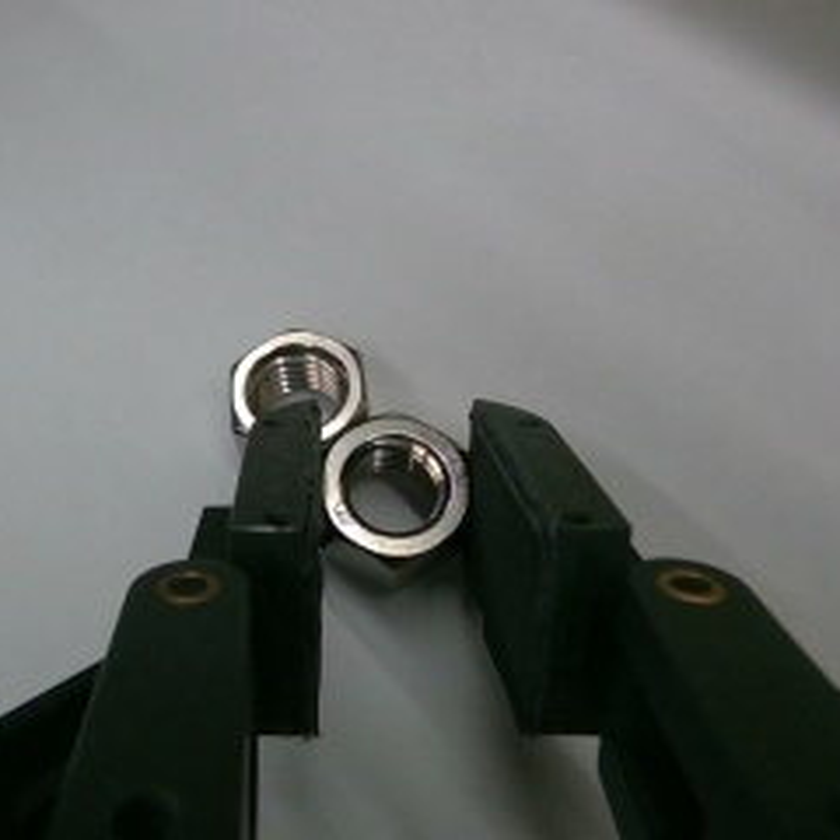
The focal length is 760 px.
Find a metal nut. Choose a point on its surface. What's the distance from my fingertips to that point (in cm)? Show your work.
Where the fingertips would meet: pixel (391, 464), depth ≈ 11.2 cm
Metal nut: pixel (302, 365), depth ≈ 10.2 cm
Forward = object depth - fingertip depth = 10.2 - 11.2 = -1.0 cm
Right of the fingertips ≈ -1.3 cm
Down from the fingertips ≈ -1.4 cm
Straight-line distance = √(forward² + right² + down²) = √((-1.0)² + (-1.3)² + (-1.4)²) = 2.2 cm
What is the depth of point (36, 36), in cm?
17.6
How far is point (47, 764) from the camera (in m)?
0.06
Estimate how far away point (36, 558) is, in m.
0.11
